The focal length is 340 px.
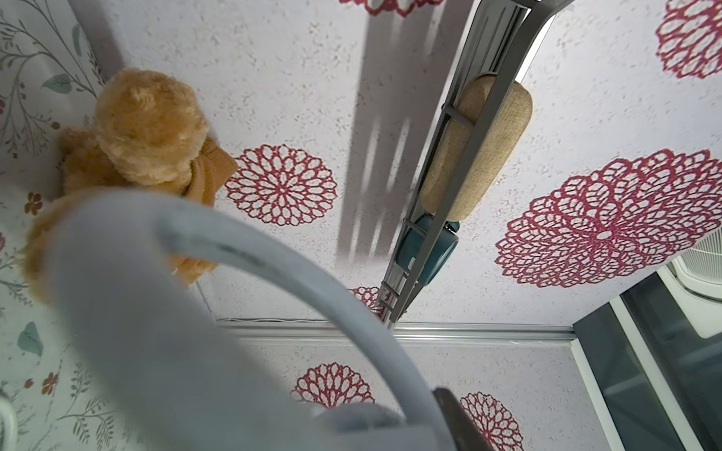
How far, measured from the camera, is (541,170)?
508 mm

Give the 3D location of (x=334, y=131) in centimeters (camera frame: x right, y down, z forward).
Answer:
(-3.6, -11.8, 44.9)

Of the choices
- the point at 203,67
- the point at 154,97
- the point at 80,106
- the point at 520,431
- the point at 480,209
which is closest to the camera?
the point at 154,97

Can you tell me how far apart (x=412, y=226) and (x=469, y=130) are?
0.153 meters

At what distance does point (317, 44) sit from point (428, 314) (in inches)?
27.77

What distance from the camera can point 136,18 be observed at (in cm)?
32.7

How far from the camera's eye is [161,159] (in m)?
0.231

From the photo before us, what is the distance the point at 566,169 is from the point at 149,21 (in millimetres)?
557

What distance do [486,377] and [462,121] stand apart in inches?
31.23

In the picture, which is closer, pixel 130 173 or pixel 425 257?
pixel 130 173

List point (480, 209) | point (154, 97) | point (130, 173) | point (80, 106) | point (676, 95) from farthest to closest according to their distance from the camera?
1. point (480, 209)
2. point (676, 95)
3. point (80, 106)
4. point (130, 173)
5. point (154, 97)

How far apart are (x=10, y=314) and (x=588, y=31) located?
1.812ft

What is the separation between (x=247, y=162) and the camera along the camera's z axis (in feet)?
1.584

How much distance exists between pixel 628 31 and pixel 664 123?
16.3cm

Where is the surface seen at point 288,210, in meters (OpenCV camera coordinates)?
(-0.123, -0.025, 0.568)

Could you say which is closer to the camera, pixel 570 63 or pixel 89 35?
pixel 89 35

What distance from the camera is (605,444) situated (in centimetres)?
85.5

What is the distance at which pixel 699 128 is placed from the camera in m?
0.449

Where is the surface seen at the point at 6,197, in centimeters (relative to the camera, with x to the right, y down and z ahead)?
(-23.7, -1.8, 22.6)

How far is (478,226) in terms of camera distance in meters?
0.610

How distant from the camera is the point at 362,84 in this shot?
15.67 inches

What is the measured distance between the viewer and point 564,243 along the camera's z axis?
2.159ft

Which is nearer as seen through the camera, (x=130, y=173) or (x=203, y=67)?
(x=130, y=173)
